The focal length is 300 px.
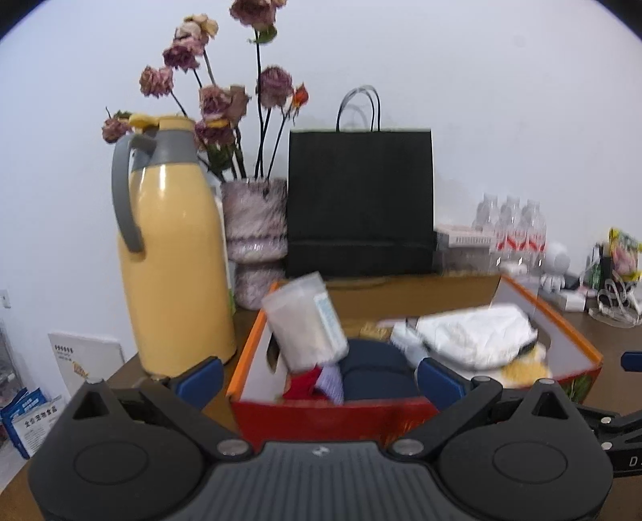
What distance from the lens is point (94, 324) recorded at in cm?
72.3

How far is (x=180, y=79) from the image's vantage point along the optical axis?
0.507m

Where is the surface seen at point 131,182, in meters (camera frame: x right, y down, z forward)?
(-0.216, -0.123, 0.273)

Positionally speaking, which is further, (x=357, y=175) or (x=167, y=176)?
(x=357, y=175)

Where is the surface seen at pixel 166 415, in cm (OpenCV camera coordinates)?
(-4.3, 3.5, 6.9)

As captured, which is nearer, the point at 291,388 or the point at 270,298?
the point at 291,388

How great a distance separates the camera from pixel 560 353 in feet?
0.785

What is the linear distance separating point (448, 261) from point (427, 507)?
0.509m

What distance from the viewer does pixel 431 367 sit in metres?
0.123

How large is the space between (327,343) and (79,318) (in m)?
0.908

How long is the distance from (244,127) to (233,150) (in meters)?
0.149

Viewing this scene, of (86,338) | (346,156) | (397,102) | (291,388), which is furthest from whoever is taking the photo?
(86,338)

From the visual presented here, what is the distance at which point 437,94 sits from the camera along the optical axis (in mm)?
507

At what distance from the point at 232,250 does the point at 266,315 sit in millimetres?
249

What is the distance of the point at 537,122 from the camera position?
1.621 ft

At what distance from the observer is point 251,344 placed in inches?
9.72

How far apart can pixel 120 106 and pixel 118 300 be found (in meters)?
0.539

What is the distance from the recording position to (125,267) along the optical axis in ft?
0.933

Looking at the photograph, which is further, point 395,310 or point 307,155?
point 307,155

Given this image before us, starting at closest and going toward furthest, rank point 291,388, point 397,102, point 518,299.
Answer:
point 291,388
point 518,299
point 397,102

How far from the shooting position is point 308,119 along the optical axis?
545 millimetres

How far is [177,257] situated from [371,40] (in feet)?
1.985

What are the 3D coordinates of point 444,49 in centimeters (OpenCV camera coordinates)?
(28.0, -54.8, 46.6)
